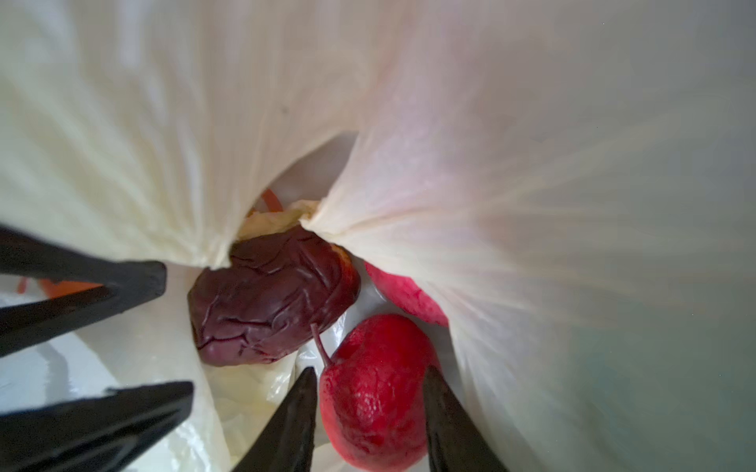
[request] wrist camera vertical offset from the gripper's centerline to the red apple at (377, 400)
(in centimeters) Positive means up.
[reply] -2.2
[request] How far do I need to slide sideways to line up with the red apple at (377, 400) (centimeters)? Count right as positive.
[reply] 0.2
